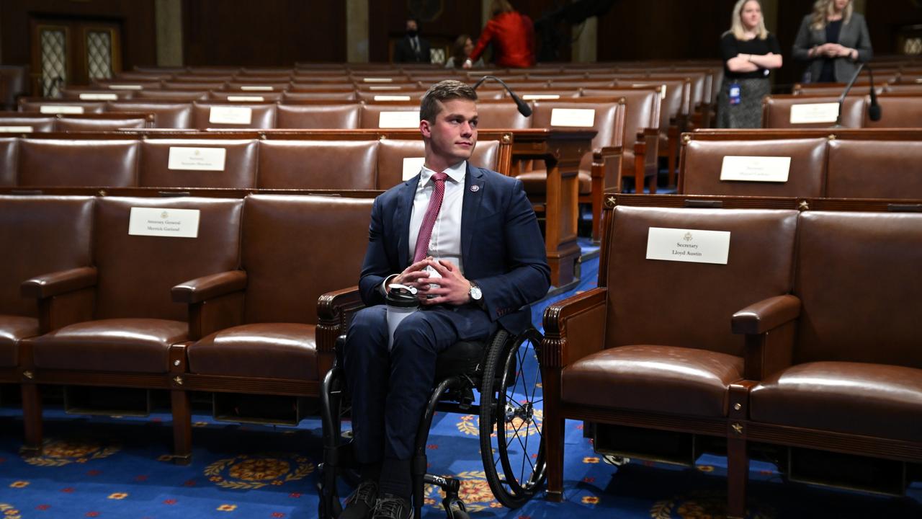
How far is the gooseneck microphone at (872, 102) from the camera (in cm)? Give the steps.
Edge pixels: (869, 65), (869, 119)
Real size across the line of sight ≈ 22.4 cm
Size in the image = 119 − 65 = 54 px
Focal length ≈ 980 px
Depth = focal length × real size / size in the image = 980 × 22.4 / 54 = 406.5 cm
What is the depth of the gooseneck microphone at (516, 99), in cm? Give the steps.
Edge pixels: (476, 82), (532, 112)
Real size across the line of sight ≈ 26.5 cm
Size in the image = √((532 − 476)² + (112 − 82)²) = 64 px
Depth = focal length × real size / size in the image = 980 × 26.5 / 64 = 405.8 cm
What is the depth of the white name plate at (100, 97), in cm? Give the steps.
Edge pixels: (78, 96), (118, 97)
Real size across the line of sight ≈ 27.1 cm
Size in the image = √((118 − 78)² + (97 − 96)²) = 40 px
Depth = focal length × real size / size in the image = 980 × 27.1 / 40 = 664.0 cm
